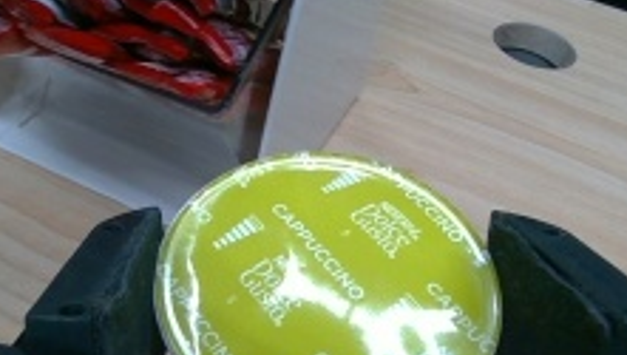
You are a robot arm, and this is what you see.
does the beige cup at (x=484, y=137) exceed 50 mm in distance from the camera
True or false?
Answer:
Not visible
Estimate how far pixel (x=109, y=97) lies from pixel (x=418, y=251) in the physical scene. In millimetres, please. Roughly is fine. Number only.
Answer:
230
